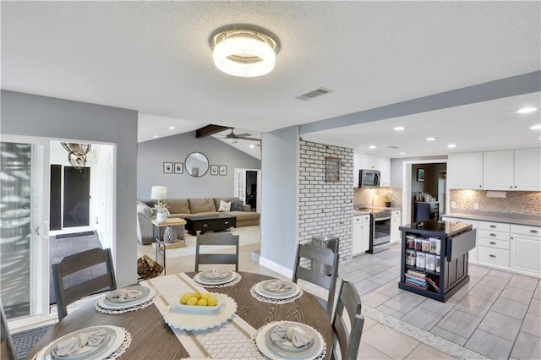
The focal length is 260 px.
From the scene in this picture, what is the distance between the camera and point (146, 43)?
5.22 ft

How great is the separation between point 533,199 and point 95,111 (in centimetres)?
678

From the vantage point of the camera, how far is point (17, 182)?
268cm

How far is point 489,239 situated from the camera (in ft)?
14.9

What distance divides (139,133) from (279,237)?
456cm

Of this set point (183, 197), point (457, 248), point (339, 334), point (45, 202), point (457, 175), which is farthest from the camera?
point (183, 197)

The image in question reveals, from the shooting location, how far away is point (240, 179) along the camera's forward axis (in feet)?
32.7

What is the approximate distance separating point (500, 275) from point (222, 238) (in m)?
4.56

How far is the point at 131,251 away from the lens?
124 inches

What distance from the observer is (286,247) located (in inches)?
161

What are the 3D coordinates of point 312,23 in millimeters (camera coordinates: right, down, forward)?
(221, -827, 1374)

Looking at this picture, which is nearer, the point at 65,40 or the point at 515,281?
the point at 65,40

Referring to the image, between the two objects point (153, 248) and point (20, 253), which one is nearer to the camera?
point (20, 253)

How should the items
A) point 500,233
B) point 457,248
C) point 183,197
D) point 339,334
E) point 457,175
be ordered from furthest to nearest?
1. point 183,197
2. point 457,175
3. point 500,233
4. point 457,248
5. point 339,334

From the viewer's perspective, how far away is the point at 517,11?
4.12 feet

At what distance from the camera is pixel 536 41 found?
152cm

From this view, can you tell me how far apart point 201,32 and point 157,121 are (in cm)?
399

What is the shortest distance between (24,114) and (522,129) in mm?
5507

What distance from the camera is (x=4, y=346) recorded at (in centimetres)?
105

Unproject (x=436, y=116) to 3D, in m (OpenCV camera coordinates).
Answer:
(1.68, -0.65, 2.64)

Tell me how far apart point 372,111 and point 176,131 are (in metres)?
6.17

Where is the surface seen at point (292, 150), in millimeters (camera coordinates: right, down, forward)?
(335, -466, 4043)
